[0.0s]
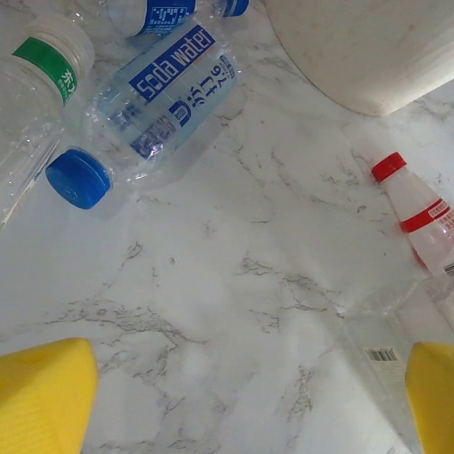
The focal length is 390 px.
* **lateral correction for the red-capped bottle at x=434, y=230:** right
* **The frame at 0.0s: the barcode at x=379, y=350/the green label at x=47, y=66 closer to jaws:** the green label
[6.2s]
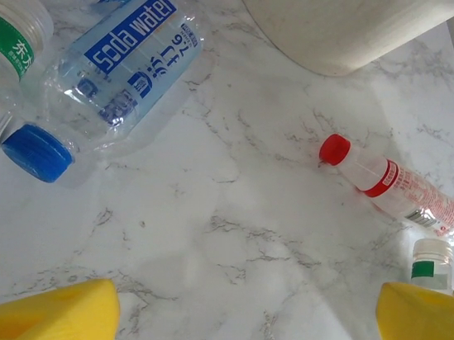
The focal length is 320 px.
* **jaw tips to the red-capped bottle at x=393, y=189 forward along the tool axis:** 233 mm
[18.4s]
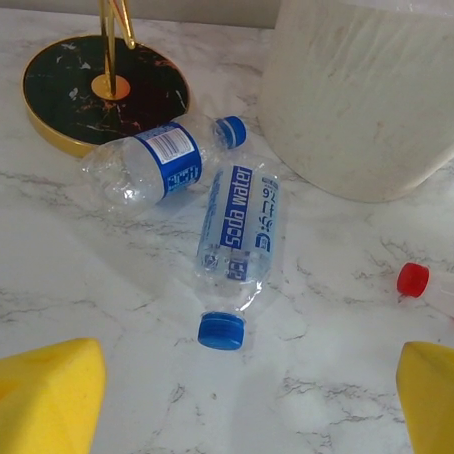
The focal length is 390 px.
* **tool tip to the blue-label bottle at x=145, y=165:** 240 mm
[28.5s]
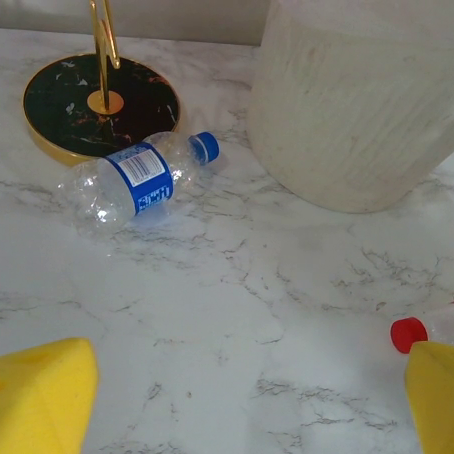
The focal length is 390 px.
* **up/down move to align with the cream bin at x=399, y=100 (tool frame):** 18 mm up
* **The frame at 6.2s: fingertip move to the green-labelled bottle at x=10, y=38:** 132 mm to the left, 62 mm up, 127 mm forward
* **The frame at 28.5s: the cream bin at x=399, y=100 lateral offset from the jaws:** 111 mm to the right
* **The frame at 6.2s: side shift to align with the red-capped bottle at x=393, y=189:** 152 mm to the right
